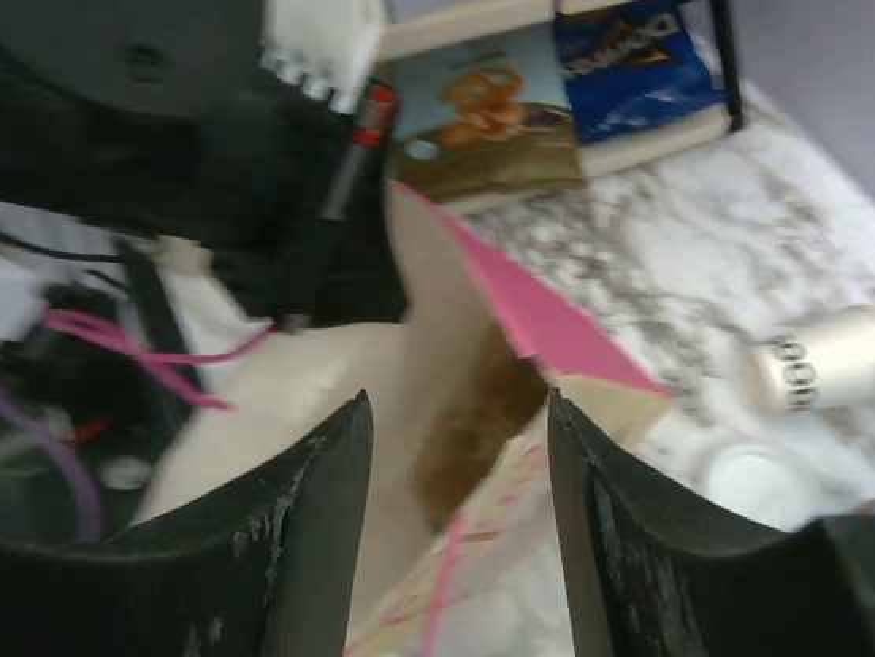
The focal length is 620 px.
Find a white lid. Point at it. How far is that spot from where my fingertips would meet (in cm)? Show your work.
Where the fingertips would meet: at (459, 414), depth ≈ 14.9 cm
White lid: at (760, 480), depth ≈ 51.7 cm
Forward = object depth - fingertip depth = 51.7 - 14.9 = 36.8 cm
Right of the fingertips ≈ 23.6 cm
Down from the fingertips ≈ 10.4 cm
Distance = √(forward² + right² + down²) = √(36.8² + 23.6² + 10.4²) = 44.9 cm
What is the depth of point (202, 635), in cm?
6.0
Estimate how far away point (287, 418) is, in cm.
30.7
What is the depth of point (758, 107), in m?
0.75
